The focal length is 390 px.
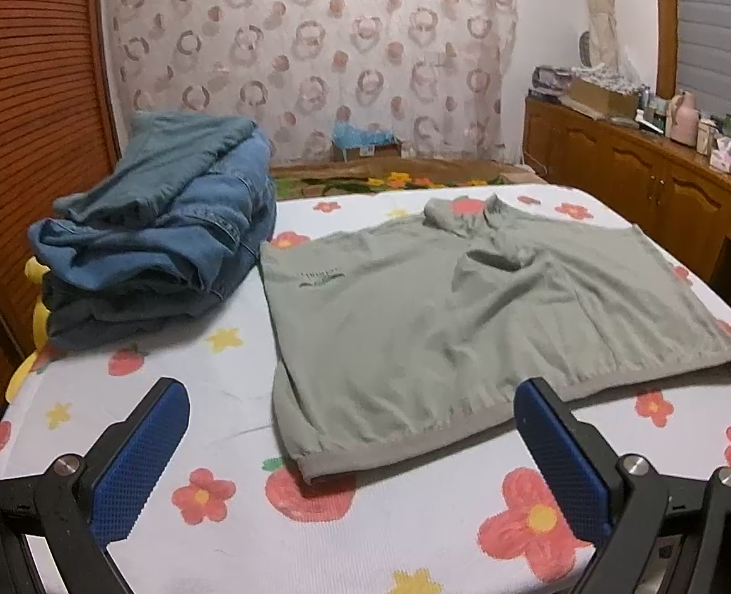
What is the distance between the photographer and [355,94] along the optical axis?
1.828m

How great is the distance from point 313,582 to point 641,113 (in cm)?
200.1

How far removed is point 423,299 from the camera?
302 millimetres

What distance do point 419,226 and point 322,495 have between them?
0.300 m

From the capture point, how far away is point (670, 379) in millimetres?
219

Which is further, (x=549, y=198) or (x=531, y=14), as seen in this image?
(x=531, y=14)

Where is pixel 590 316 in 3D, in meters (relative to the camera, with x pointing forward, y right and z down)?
(0.276, 0.180, 0.017)

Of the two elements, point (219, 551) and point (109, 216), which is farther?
point (109, 216)

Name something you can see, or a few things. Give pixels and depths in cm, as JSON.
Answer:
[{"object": "flowered white cover", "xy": [348, 559], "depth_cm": 14.9}]

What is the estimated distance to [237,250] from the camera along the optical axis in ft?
1.048

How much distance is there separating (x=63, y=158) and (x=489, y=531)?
1.104 metres

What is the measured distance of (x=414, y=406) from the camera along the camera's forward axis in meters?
0.218

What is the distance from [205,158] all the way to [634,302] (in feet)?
1.306

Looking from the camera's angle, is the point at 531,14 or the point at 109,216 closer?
the point at 109,216

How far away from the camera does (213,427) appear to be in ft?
0.685

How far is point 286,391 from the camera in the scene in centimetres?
23.0

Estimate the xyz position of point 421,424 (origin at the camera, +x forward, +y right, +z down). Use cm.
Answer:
(20.7, 3.1, 7.0)

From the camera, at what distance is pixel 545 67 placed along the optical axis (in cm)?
170.4
